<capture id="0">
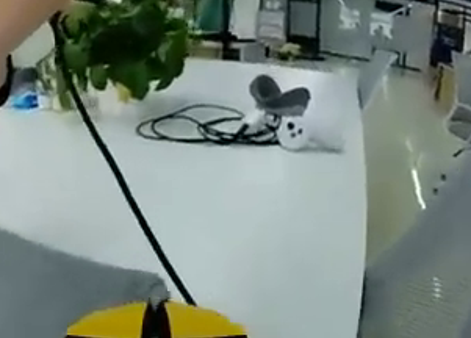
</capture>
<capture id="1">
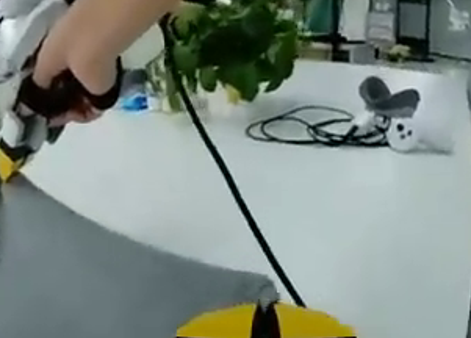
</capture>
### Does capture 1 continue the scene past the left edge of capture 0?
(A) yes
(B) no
(A)

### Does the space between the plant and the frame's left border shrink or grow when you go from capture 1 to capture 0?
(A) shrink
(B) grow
(A)

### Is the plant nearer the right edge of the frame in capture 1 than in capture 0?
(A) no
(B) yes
(B)

